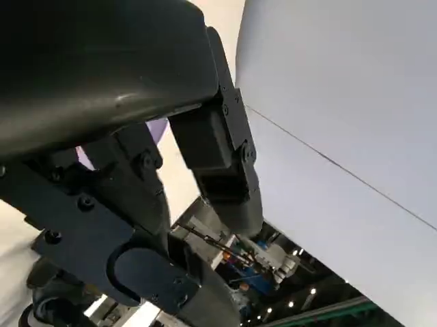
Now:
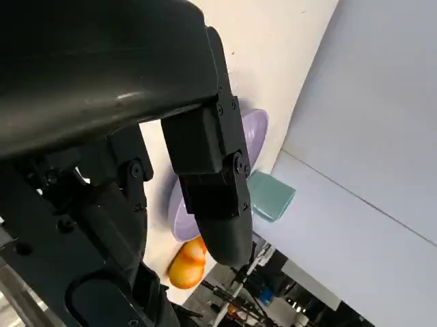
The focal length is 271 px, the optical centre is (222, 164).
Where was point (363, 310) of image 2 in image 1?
[325, 260]
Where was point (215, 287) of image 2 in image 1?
[206, 237]
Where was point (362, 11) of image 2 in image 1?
out of view
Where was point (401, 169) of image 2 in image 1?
[352, 117]
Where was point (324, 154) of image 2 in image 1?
[276, 103]
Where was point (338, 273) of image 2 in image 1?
[300, 227]
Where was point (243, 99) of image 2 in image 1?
hidden
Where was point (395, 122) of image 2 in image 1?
[344, 62]
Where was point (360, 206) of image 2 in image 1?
[315, 159]
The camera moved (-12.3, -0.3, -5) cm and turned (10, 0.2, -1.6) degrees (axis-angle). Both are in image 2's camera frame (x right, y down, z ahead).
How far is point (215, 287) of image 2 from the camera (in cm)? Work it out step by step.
In image 1: (206, 237)
Lens distortion: small
With the camera's turn undone = (206, 237) rotated by (-10, -0.2, 1.6) degrees = (201, 290)
Shift in x = 201 - 215 = -14 px
Pixels from centre = 201 - 222 = -21 px
Depth = (focal length · move right - pixels from centre · move ahead) / shift = (271 · (-12.3) - (-21) · (-5)) / (-14) = (-3333.3 - 105) / (-14) = -3438.3 / (-14) = 245.6 cm
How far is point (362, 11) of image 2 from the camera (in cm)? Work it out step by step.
In image 1: out of view, so can't triangulate
Depth ≈ 43.5 cm
